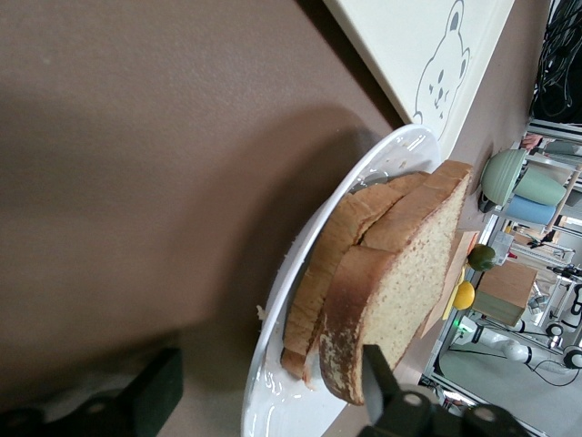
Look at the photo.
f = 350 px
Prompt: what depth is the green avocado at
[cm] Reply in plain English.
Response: The depth of the green avocado is 91.0 centimetres.

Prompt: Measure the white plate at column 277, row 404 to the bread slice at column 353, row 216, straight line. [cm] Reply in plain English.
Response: The vector from the white plate at column 277, row 404 to the bread slice at column 353, row 216 has a length of 13.1 centimetres.

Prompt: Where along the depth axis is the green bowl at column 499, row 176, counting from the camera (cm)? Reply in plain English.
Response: By my estimate, the green bowl at column 499, row 176 is 69.4 centimetres from the camera.

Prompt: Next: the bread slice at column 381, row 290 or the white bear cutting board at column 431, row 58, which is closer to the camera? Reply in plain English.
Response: Comparing the bread slice at column 381, row 290 with the white bear cutting board at column 431, row 58, the nearer to the camera is the bread slice.

